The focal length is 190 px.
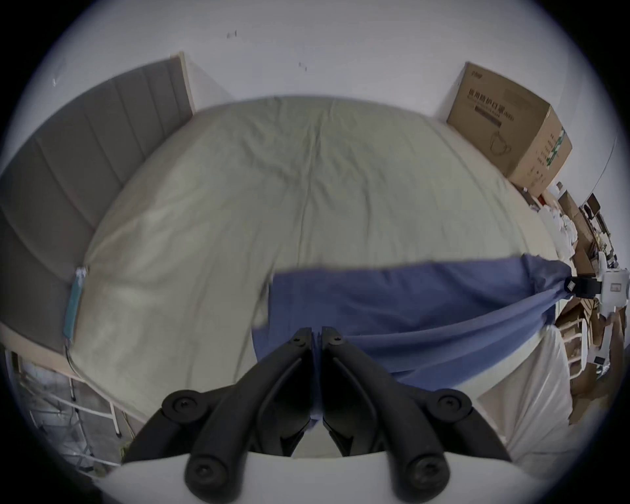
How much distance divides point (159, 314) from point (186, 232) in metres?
0.133

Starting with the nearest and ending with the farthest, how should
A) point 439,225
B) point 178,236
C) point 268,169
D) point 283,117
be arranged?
point 178,236, point 439,225, point 268,169, point 283,117

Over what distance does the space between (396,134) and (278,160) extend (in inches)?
16.38

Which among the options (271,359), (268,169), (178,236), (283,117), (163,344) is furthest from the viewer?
(283,117)

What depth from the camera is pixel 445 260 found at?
24.8cm

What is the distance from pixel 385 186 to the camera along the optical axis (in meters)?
0.327

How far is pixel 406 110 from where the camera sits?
0.752 meters

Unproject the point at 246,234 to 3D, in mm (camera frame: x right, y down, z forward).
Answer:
(-97, -26, 250)

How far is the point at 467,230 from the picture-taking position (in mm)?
288

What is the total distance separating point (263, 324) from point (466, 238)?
1.206 feet

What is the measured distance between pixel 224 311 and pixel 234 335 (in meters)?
0.030

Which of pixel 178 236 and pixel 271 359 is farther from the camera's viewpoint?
pixel 178 236

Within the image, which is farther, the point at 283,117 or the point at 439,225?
the point at 283,117

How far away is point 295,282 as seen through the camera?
8.58 inches

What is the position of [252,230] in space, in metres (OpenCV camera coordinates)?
(-0.088, -0.032, 0.255)

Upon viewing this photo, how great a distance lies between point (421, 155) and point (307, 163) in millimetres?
339

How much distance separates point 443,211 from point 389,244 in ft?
0.555

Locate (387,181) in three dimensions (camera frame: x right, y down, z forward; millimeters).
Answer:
(144, -141, 336)

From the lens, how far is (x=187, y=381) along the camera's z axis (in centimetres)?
14.3

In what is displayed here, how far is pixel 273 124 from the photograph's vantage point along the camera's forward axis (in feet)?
1.539

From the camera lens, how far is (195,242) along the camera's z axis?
0.784 ft

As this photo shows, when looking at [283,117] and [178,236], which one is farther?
[283,117]

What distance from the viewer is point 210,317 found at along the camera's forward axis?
18.6 centimetres
